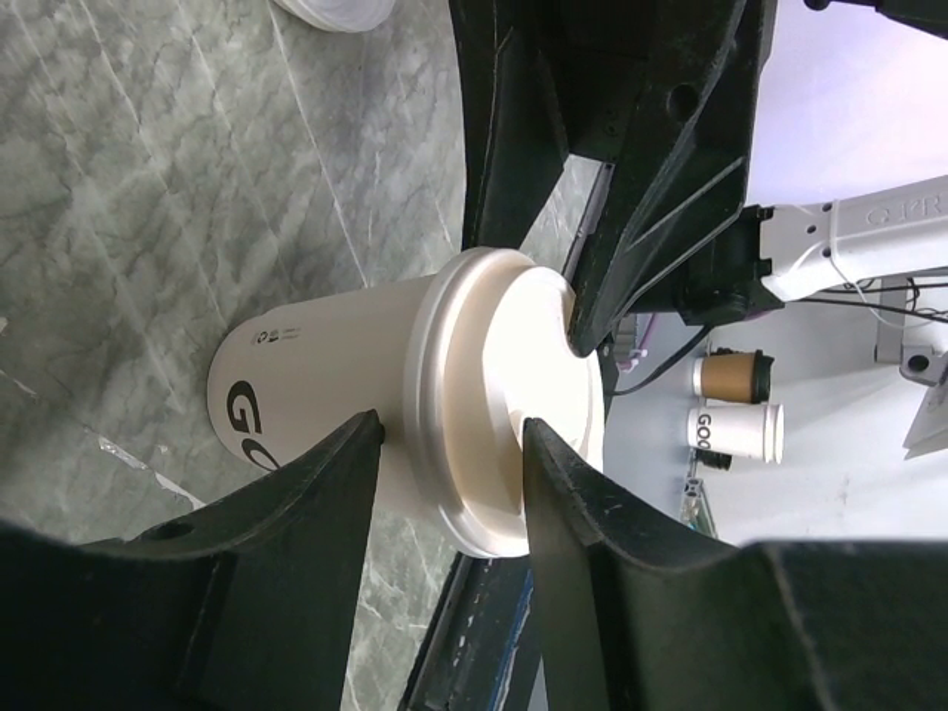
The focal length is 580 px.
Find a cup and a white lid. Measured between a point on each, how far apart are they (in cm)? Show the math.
Cup: at (742, 430), depth ≈ 84.5 cm
White lid: at (492, 363), depth ≈ 14.6 cm
Difference in the image plane ≈ 40.5 cm
Depth difference = 84.5 - 14.6 = 69.9 cm
Distance = √(difference in the image plane² + depth difference²) = √(40.5² + 69.9²) = 80.8 cm
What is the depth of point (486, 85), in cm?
17.7
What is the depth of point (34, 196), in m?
0.161
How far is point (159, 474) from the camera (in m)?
0.193
